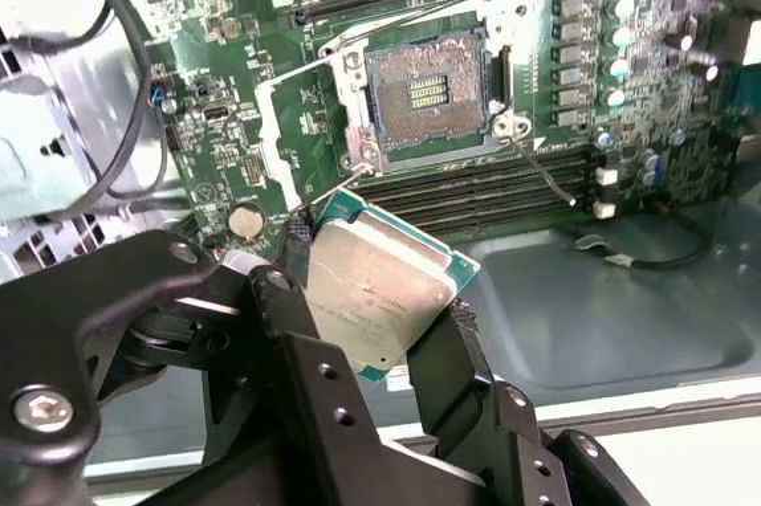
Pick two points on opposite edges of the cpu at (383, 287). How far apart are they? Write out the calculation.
True size: about 4.4 cm
Edges: (315, 226), (428, 327)
Size in pixels = sqrt((428 - 315)^2 + (327 - 226)^2) = 152 px
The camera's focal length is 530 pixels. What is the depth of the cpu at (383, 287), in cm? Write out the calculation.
Depth = focal length * true size / size in pixels = 530 * 4.4 / 152 = 15.3 cm
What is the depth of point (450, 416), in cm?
13.2
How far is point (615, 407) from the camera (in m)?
0.191
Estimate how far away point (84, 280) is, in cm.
8.5
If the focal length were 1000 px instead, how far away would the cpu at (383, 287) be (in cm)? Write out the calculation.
Depth = focal length * true size / size in pixels = 1000 * 4.4 / 152 = 28.9 cm
